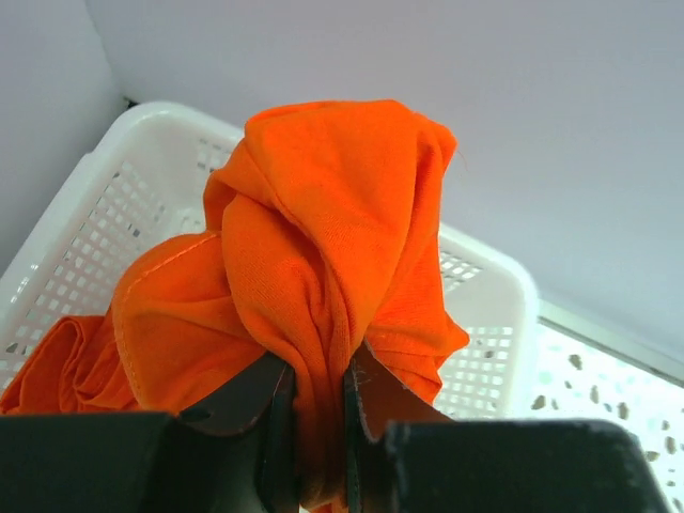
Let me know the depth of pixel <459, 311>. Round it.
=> Pixel <459, 311> is at a depth of 38 cm.
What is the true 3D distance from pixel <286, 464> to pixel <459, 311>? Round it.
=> Taking depth into account, pixel <286, 464> and pixel <459, 311> are 32 cm apart.
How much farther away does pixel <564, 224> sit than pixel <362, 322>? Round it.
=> The depth of pixel <564, 224> exceeds that of pixel <362, 322> by 21 cm.
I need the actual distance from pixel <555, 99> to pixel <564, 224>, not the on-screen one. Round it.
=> Between pixel <555, 99> and pixel <564, 224>, the distance is 13 cm.
